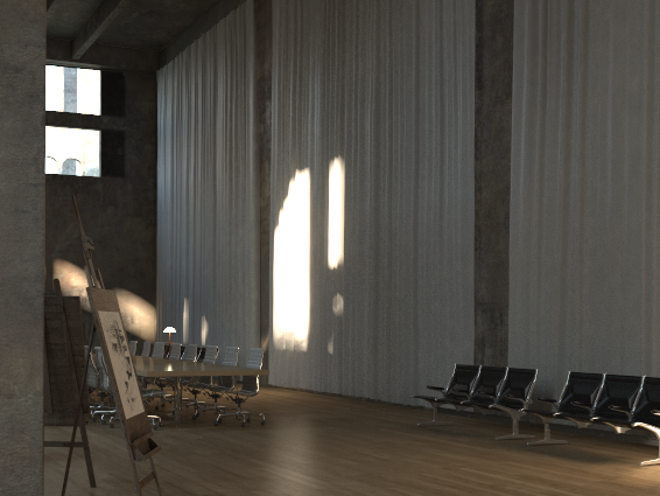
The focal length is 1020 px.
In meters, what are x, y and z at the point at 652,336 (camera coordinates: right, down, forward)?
(3.60, 1.00, 11.46)

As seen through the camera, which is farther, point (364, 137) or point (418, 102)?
point (364, 137)

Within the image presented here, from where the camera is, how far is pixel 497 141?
14.8 meters

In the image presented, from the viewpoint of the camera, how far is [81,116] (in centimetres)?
2980

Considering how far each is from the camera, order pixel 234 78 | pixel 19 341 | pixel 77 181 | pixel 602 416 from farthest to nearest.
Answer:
pixel 77 181, pixel 234 78, pixel 602 416, pixel 19 341

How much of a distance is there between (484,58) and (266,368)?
31.5ft

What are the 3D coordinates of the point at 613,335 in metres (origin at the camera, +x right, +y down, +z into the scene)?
(3.35, 1.04, 12.10)

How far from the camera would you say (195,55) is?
26925 millimetres

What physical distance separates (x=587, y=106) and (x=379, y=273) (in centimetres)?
564

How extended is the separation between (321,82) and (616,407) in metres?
10.9

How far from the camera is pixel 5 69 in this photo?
587cm

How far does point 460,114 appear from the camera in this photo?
15377 mm

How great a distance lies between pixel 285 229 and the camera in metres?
21.1

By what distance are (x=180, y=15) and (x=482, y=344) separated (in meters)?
15.6

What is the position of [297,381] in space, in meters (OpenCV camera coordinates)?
(-0.64, 2.66, 20.32)

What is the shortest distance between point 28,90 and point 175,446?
19.4 ft

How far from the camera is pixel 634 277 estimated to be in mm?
11870

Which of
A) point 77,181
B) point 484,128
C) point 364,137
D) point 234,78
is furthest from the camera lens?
point 77,181

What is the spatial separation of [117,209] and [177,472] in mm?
21777

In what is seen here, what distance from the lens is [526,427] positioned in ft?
44.2

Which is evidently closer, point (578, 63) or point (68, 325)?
point (68, 325)

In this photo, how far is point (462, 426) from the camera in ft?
44.4

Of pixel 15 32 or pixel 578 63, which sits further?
pixel 578 63
